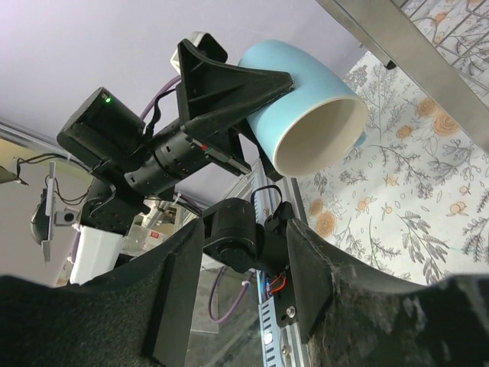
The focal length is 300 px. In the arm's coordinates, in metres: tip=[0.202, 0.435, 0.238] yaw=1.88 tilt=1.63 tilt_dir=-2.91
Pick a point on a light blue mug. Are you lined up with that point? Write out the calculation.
Light blue mug: at (309, 128)
Spot straight below the gripper: (478, 324)
Error right in the image ~ 0.011 m, after correcting for the viewing angle (in raw pixels, the point is left of the landing spot)
Error up in the image ~ 0.121 m
Image right, in the arm's axes = (cos(yaw), sin(yaw)) = (cos(1.88), sin(1.88)) = (-0.304, 0.953)
Image up, in the arm's axes = (-sin(yaw), cos(yaw)) = (-0.953, -0.304)
Move = error right * image right + error up * image up = 0.011 * (-0.304, 0.953) + 0.121 * (-0.953, -0.304) = (-0.119, -0.026) m
Goal = tip + move = (0.202, 0.435) + (-0.119, -0.026) = (0.083, 0.409) m
Distance to move = sqrt((-0.119)**2 + (-0.026)**2) = 0.122 m
Lined up (within 0.02 m)? 0.122 >= 0.02, so no
